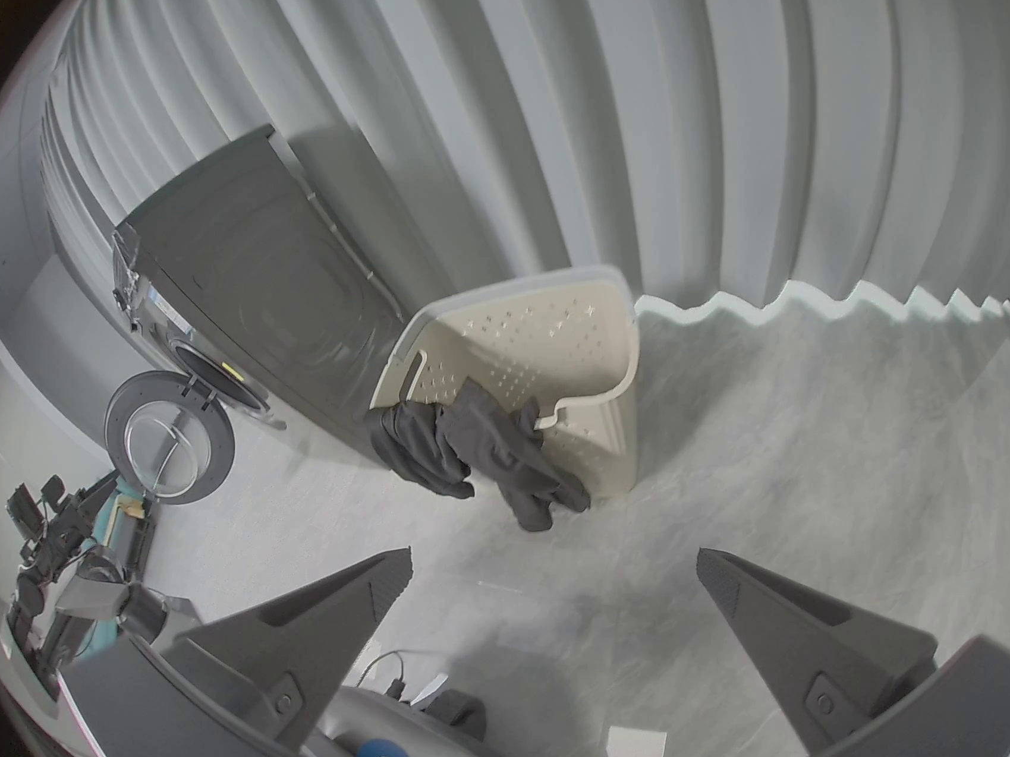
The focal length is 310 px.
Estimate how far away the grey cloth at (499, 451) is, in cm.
39.7
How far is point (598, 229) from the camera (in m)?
0.636
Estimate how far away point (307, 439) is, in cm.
74.0
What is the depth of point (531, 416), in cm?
34.8
